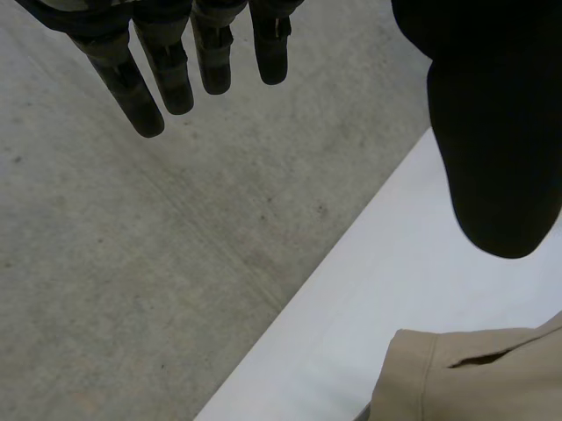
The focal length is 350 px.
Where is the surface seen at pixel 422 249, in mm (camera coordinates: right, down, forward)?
(194, 50, 473)

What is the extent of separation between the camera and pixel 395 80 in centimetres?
89.6

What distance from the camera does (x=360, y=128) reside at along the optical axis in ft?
2.69

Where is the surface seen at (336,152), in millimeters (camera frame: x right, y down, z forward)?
(124, -138, 778)

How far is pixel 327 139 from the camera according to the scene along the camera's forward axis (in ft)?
2.53

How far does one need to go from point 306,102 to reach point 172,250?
1.411 feet

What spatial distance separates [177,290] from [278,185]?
27.9cm

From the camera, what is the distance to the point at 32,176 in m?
0.53

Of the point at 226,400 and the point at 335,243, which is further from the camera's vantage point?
the point at 335,243

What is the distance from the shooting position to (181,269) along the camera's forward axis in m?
0.60

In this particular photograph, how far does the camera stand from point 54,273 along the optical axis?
1.702 ft

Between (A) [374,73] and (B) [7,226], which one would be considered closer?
(B) [7,226]

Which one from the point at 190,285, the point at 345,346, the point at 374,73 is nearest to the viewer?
the point at 345,346

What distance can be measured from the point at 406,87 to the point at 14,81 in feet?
2.78

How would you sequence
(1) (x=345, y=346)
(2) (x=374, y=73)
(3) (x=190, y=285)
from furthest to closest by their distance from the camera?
(2) (x=374, y=73), (3) (x=190, y=285), (1) (x=345, y=346)

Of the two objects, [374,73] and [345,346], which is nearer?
[345,346]

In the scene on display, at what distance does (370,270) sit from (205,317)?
0.29 m

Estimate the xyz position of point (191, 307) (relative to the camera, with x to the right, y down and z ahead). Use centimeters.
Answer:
(-15.5, 16.3, 59.4)

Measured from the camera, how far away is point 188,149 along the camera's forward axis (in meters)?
0.64

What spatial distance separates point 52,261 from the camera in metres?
0.52

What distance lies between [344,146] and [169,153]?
1.277ft

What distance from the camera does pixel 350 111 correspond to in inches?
32.07

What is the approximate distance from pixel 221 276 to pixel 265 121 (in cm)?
32.6
